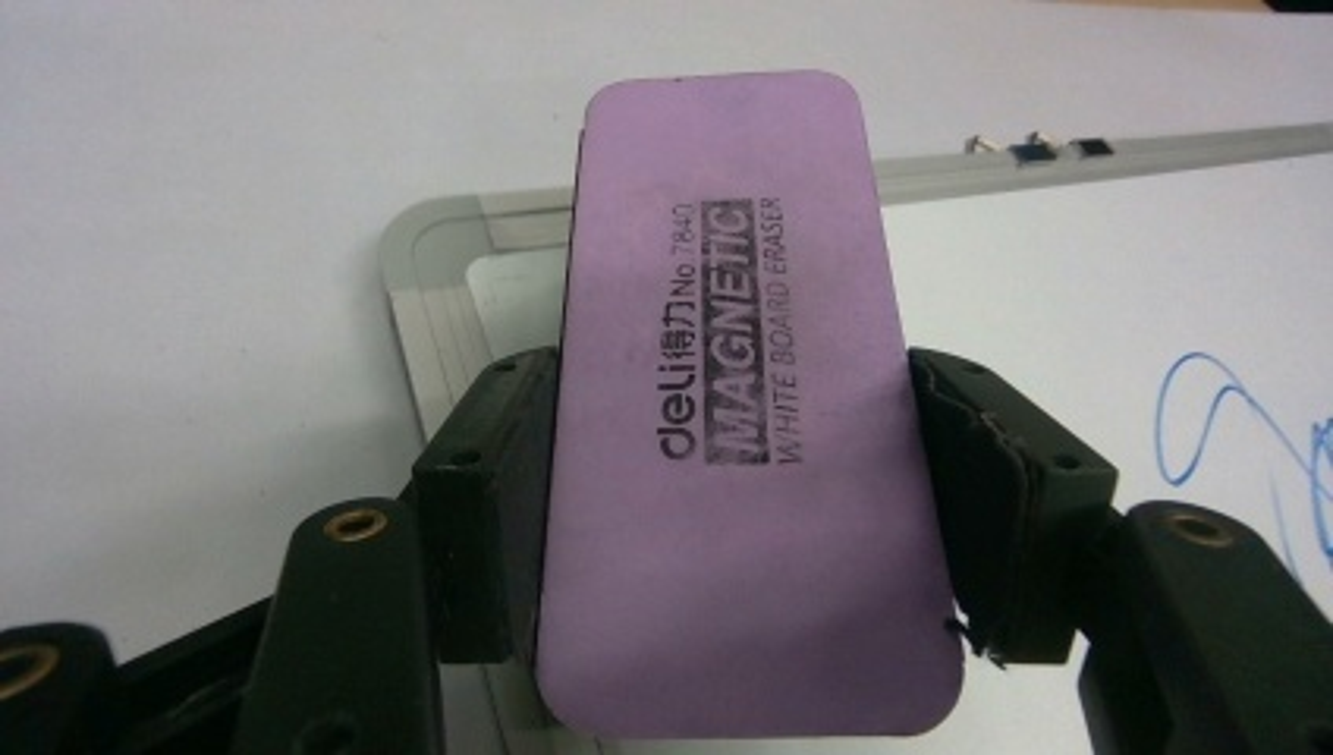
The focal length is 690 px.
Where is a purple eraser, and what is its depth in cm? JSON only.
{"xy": [746, 599], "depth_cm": 7.8}
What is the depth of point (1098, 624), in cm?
6.7
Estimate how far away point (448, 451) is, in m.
0.071
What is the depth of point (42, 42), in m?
0.169
